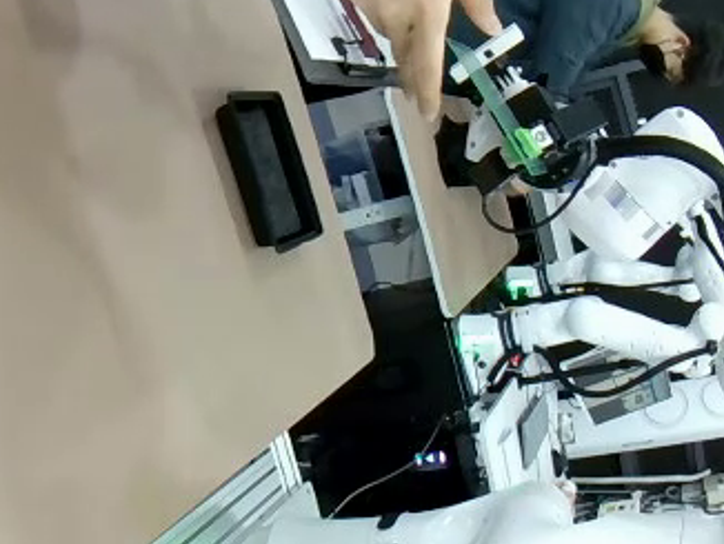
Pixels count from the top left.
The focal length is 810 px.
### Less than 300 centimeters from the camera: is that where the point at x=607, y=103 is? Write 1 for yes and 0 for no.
0

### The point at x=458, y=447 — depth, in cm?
Around 211.7 centimeters.

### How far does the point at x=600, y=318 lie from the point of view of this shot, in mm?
Around 1944 millimeters.

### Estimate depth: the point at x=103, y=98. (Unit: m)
Around 0.701 meters.

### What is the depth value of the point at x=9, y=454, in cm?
Around 50.5 centimeters.

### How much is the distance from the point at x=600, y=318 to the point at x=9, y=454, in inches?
Around 65.5 inches.

